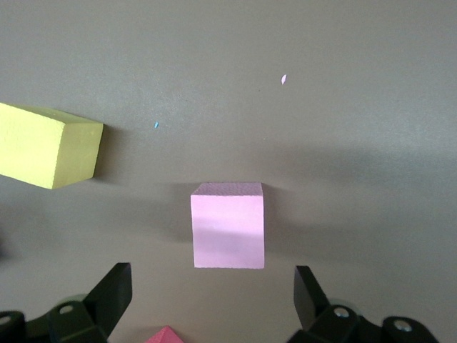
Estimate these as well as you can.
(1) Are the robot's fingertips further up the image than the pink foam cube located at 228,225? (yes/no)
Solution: No.
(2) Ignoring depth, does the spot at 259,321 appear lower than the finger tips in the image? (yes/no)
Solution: Yes.
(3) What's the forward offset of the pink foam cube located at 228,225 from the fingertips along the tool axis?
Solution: The pink foam cube located at 228,225 is 6.7 cm ahead.
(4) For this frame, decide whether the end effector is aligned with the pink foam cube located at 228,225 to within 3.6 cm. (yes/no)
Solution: Yes
